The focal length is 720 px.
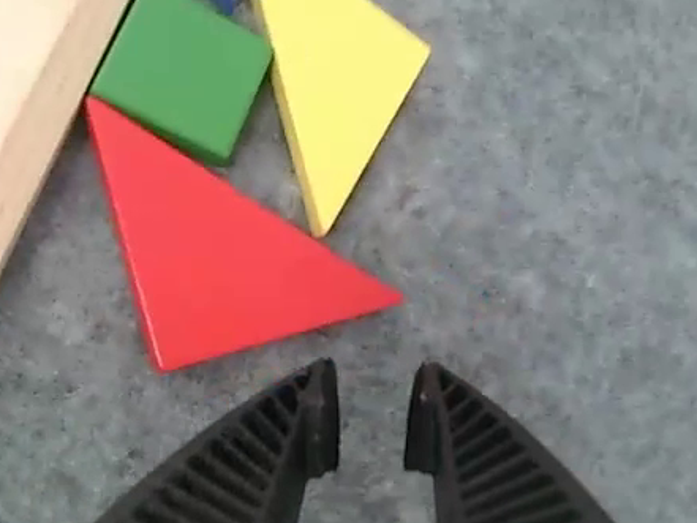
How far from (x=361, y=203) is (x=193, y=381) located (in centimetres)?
7.1

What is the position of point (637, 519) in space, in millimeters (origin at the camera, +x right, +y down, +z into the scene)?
(93, 83, 229)

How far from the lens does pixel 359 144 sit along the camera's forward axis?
0.21 m

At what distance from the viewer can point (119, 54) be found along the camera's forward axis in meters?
0.18

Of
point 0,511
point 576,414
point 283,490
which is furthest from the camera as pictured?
point 576,414

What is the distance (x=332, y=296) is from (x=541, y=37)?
13.8 centimetres

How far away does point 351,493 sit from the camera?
0.19m

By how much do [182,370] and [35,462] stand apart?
3.8 centimetres

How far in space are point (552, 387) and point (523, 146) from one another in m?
0.08

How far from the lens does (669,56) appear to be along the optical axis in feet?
0.95

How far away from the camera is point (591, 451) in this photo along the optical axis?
227 mm

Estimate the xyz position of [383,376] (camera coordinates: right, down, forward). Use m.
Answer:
(0.010, 0.033, 0.203)

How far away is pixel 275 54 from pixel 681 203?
16.6cm

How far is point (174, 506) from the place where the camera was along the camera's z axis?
94mm

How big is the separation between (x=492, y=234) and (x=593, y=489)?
0.284 ft

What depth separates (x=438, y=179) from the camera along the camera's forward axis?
227mm

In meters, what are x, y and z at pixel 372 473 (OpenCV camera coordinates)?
(0.006, 0.058, 0.195)

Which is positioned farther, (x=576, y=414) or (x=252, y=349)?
(x=576, y=414)

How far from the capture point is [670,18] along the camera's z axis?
0.30 metres

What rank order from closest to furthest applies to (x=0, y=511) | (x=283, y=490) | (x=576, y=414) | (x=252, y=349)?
(x=283, y=490) < (x=0, y=511) < (x=252, y=349) < (x=576, y=414)

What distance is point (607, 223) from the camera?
25.1 centimetres

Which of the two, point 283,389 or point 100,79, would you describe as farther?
point 100,79

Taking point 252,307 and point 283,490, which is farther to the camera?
point 252,307
